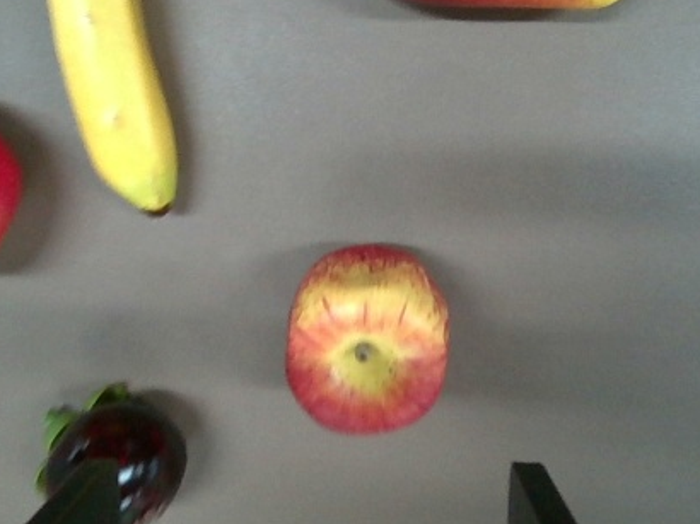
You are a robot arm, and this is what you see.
> At what distance from the camera does the apple near [367, 347] appear?
The apple near [367, 347] sits about 24.9 cm away.
> Tell me if the tool tip is pointed at the apple near [367, 347] with no more than 4 cm of miss. True or false?
True.
> Is the small dark fruit near [120, 427] within a radius of 30 cm around the gripper fingertips? True or false?
True.
